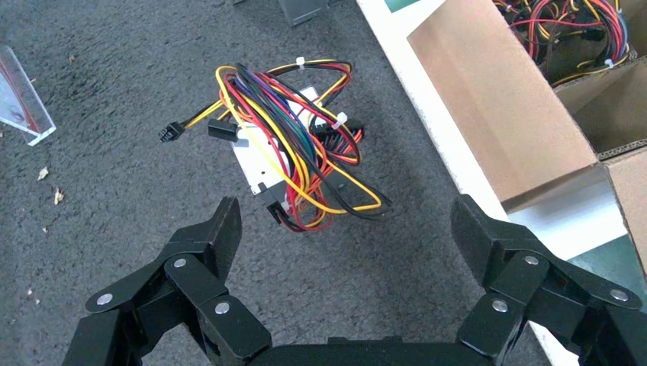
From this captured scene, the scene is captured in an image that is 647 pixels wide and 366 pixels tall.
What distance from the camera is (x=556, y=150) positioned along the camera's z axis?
346 mm

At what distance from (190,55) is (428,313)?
0.50 metres

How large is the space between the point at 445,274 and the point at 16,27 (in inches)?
32.35

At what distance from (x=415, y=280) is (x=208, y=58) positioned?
440mm

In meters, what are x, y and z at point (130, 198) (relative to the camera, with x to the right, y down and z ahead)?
(-0.277, 0.017, 0.472)

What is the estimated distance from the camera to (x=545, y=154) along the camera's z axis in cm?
35.3

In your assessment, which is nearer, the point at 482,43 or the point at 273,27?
the point at 482,43

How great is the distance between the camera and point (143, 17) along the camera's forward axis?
1.823ft

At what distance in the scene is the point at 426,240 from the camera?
39.7 centimetres

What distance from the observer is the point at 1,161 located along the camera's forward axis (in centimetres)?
52.3

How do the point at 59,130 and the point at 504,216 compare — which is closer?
the point at 504,216

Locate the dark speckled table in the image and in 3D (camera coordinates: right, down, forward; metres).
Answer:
(115, 198), at (-0.301, 0.017, 0.476)

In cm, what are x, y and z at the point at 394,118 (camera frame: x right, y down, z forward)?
(9.4, -9.1, 44.0)

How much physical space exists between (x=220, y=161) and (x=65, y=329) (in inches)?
11.87

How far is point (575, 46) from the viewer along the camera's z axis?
430 mm

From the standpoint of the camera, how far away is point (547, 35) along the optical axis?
375mm

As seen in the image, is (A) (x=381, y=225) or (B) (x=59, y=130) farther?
(B) (x=59, y=130)

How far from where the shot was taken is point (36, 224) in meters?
0.48

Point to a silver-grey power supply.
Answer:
(255, 163)
